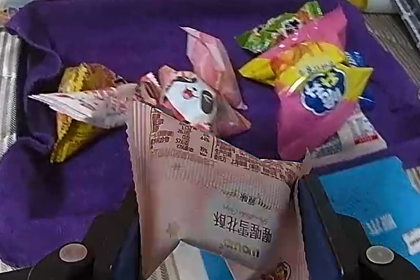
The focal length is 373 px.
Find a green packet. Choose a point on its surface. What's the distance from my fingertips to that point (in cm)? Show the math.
Where the fingertips would meet: pixel (226, 184), depth ≈ 13.1 cm
Green packet: pixel (280, 25), depth ≈ 32.1 cm
Ahead = object depth - fingertip depth = 32.1 - 13.1 = 19.0 cm
Right of the fingertips ≈ 4.7 cm
Down from the fingertips ≈ -9.0 cm
Distance = √(ahead² + right² + down²) = √(19.0² + 4.7² + (-9.0)²) = 21.5 cm
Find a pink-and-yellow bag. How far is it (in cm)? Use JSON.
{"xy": [311, 94], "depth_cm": 26.9}
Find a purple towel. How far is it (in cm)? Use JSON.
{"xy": [75, 191], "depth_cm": 22.2}
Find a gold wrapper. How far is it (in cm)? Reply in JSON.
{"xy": [75, 139], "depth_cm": 22.8}
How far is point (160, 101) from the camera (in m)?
0.222
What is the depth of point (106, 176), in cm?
23.6
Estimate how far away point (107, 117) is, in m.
0.198
